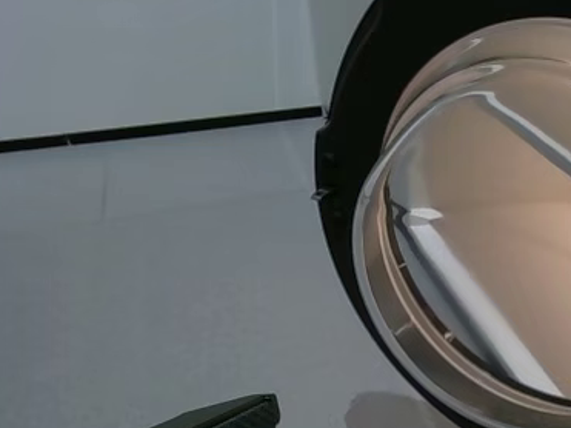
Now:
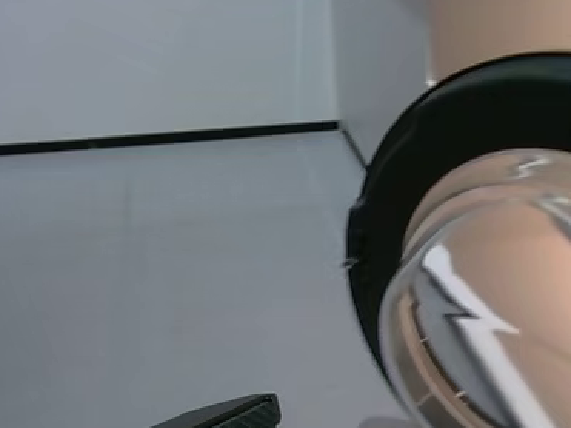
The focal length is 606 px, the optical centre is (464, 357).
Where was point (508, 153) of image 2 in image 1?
[495, 25]
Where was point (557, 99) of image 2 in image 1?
out of view
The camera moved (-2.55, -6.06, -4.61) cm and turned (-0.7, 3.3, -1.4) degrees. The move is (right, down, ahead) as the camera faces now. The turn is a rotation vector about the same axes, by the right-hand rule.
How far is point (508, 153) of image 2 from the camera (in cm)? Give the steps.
Match in image 1: (495, 25)
Lens distortion: small
Without the rotation = (495, 25) rotated by (0.7, -3.3, 1.4) degrees = (468, 16)
Shift in y = 16 - 153 = -137 px
Pixels from centre = 16 - 357 = -341 px
Depth = (focal length × move down - pixels from centre × move ahead) / shift = (606 × (-6.06) - (-341) × (-4.61)) / (-137) = (-3672.36 - 1572.01) / (-137) = -5244.37 / (-137) = 38.3 cm
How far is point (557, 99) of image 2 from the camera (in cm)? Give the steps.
Match in image 1: out of view, so can't triangulate
Depth by eye ≈ 34.8 cm
